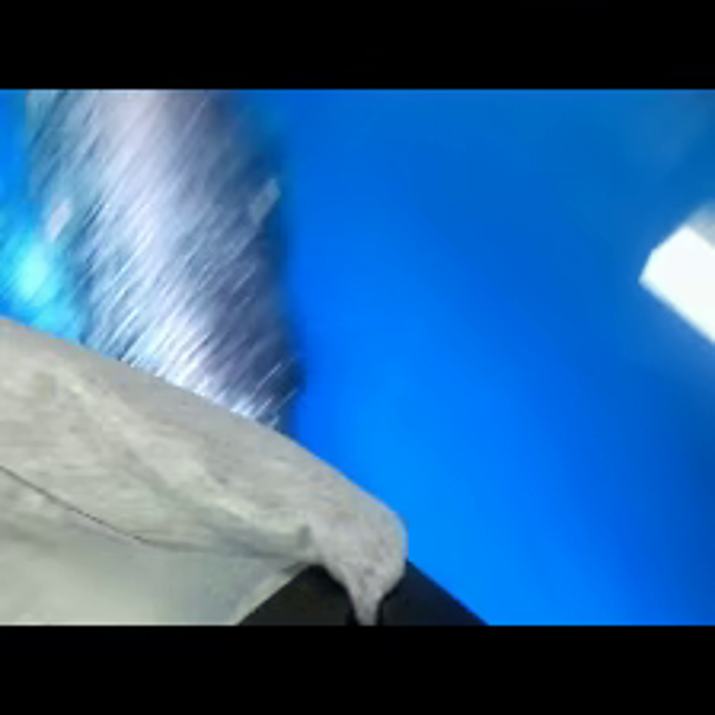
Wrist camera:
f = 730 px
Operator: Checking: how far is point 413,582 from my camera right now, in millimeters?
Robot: 137
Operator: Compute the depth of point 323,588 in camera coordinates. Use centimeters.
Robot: 12.9
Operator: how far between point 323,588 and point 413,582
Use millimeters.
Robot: 19
